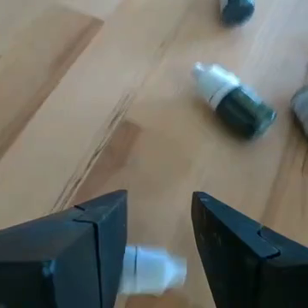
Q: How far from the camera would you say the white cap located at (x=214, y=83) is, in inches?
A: Estimated at 5.5 in.
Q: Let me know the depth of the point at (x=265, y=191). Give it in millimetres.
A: 133 mm.
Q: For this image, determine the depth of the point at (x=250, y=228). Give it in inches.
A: 2.9 in, roughly.
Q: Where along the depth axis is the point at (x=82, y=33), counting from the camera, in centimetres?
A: I'd say 16.9 cm.
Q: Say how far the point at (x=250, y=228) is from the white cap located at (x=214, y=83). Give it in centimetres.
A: 8.6 cm or so.
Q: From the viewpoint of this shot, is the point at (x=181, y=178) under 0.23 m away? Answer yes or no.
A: Yes
